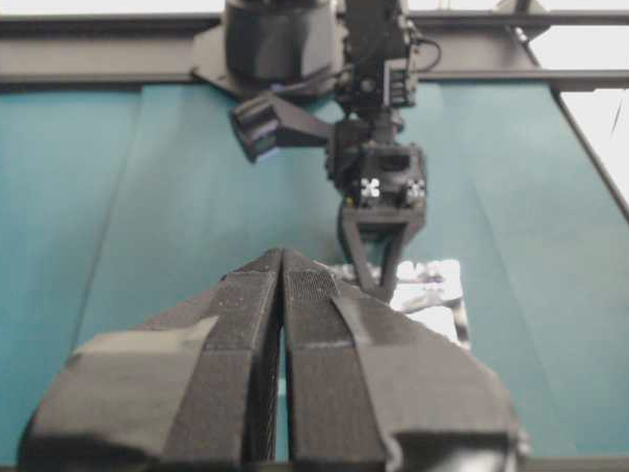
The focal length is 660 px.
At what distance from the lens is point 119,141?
0.627m

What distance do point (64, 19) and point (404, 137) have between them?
440 mm

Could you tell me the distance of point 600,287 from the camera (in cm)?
49.5

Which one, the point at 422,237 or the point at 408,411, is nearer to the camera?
the point at 408,411

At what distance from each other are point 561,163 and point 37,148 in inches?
19.25

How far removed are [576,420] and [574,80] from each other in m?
0.439

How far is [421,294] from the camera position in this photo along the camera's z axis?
48.0 cm

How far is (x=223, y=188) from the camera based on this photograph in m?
0.571

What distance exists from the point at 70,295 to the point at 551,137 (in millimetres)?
461

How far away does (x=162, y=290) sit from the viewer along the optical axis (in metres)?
0.478

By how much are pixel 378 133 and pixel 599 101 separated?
356mm

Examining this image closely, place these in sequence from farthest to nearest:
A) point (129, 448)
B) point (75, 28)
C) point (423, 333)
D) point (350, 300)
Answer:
1. point (75, 28)
2. point (350, 300)
3. point (423, 333)
4. point (129, 448)

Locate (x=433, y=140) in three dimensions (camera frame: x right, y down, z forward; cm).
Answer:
(11.3, -9.1, 63.3)

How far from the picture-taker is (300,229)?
531mm

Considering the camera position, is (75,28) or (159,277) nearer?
(159,277)

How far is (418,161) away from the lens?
18.66 inches

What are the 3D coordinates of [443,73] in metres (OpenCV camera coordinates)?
(0.140, -0.177, 0.721)

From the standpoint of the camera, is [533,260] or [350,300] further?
[533,260]

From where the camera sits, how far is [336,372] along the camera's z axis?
0.075m

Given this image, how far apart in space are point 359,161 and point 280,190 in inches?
4.66

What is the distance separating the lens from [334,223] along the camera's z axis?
0.538 meters

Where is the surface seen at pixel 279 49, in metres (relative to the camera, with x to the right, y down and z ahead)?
(-0.035, -0.187, 0.660)

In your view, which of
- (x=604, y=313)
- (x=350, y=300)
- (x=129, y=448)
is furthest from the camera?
(x=604, y=313)
